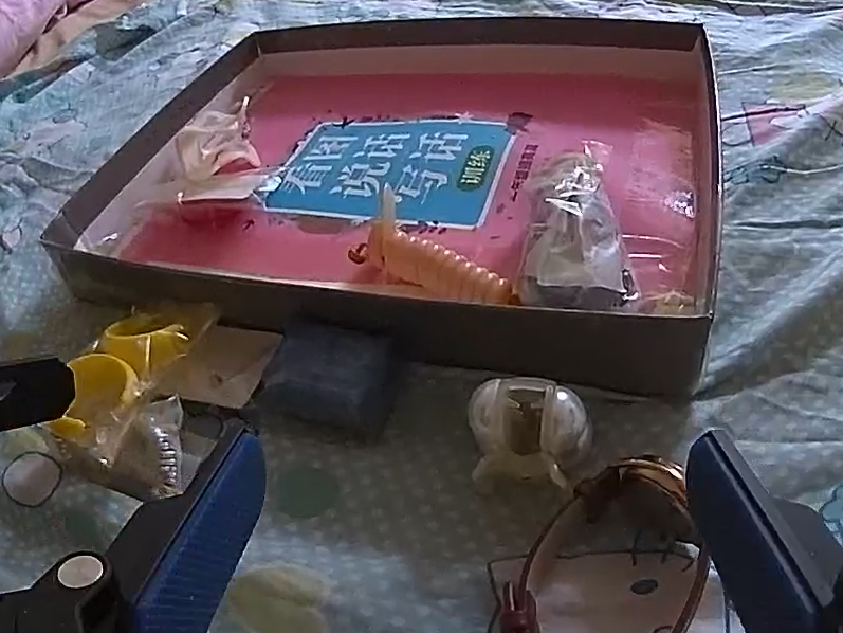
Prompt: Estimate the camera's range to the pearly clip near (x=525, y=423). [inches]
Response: 7.2 in

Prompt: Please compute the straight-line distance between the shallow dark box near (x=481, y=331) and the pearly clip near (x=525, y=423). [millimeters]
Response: 39 mm

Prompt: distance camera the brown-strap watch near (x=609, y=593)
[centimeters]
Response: 16.7 cm

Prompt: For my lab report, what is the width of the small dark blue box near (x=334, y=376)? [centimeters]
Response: 4.6 cm

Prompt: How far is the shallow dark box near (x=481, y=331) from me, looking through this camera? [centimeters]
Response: 21.2 cm

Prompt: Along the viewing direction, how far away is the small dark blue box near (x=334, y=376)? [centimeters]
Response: 21.3 cm

